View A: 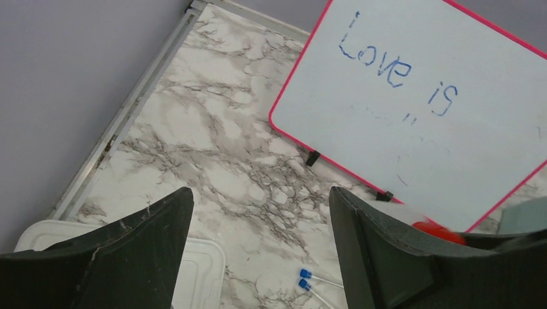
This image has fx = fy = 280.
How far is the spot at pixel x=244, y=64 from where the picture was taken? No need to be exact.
In this image, the depth of the spot at pixel x=244, y=64 is roughly 22 inches.
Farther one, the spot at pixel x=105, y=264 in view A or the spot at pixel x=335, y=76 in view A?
Looking at the spot at pixel x=105, y=264 in view A and the spot at pixel x=335, y=76 in view A, the one further back is the spot at pixel x=335, y=76 in view A.
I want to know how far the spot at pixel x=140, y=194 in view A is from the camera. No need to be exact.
The spot at pixel x=140, y=194 in view A appears at a camera distance of 18 inches.
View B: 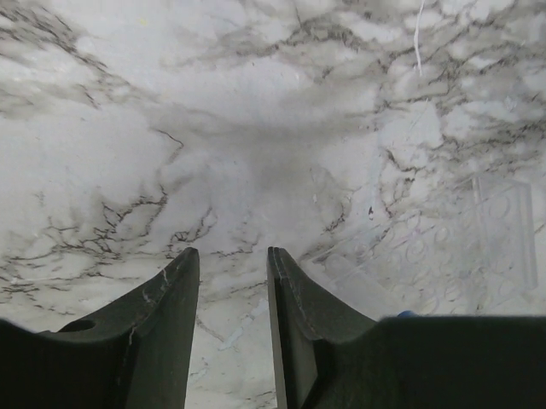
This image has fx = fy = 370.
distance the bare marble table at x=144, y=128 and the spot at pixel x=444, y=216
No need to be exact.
The distance separating the bare marble table at x=144, y=128 and the spot at pixel x=444, y=216 is roughly 8 inches.
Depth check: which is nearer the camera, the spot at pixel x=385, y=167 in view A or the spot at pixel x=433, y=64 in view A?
Checking the spot at pixel x=385, y=167 in view A against the spot at pixel x=433, y=64 in view A, the one with less depth is the spot at pixel x=433, y=64 in view A.
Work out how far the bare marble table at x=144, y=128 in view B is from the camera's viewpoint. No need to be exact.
The scene depth at the bare marble table at x=144, y=128 in view B is 7 inches.
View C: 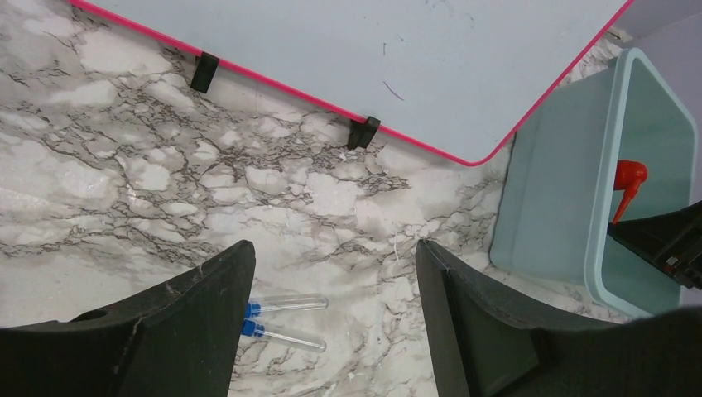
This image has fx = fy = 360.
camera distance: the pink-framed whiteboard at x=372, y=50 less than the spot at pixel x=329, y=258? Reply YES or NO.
YES
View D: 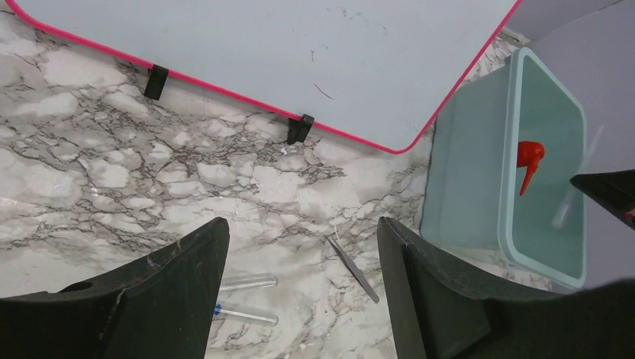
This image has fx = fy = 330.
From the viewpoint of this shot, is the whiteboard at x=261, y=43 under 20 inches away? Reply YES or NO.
YES
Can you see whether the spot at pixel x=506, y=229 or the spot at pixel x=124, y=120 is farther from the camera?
Given the spot at pixel x=506, y=229 and the spot at pixel x=124, y=120, the farther one from the lens is the spot at pixel x=506, y=229.
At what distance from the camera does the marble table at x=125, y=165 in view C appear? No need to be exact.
From the lens, the marble table at x=125, y=165 in view C is about 11 inches away.
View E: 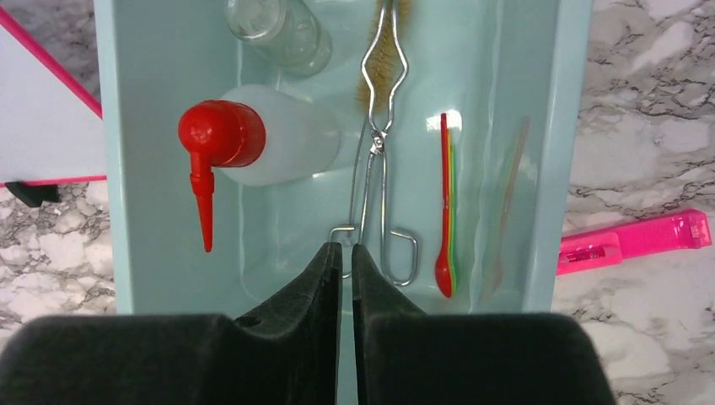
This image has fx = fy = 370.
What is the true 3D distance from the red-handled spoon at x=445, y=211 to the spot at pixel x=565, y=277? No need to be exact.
The actual distance between the red-handled spoon at x=445, y=211 and the spot at pixel x=565, y=277 is close to 4 inches.
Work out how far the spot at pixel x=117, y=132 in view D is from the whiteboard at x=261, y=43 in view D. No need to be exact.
The distance from the spot at pixel x=117, y=132 in view D to the whiteboard at x=261, y=43 in view D is 6 inches.
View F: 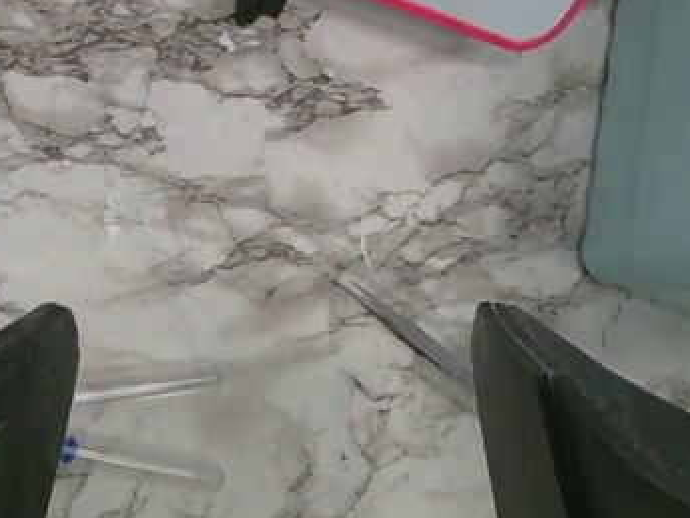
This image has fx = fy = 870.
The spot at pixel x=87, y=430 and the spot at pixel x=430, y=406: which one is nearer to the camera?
Looking at the spot at pixel x=87, y=430 and the spot at pixel x=430, y=406, the camera sits closer to the spot at pixel x=87, y=430.
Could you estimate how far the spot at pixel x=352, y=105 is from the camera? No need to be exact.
The scene depth at the spot at pixel x=352, y=105 is 16 inches.
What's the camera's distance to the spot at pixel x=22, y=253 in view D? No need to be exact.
Relative to the camera, the spot at pixel x=22, y=253 in view D sits at a depth of 10 inches.
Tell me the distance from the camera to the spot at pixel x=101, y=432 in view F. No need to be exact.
The range from the camera to the spot at pixel x=101, y=432 in view F is 13 inches.
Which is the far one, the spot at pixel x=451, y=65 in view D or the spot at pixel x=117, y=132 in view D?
Measured from the camera, the farther of the spot at pixel x=451, y=65 in view D and the spot at pixel x=117, y=132 in view D is the spot at pixel x=451, y=65 in view D.
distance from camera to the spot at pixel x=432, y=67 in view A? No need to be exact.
In camera coordinates, the spot at pixel x=432, y=67 in view A has a depth of 16 inches.
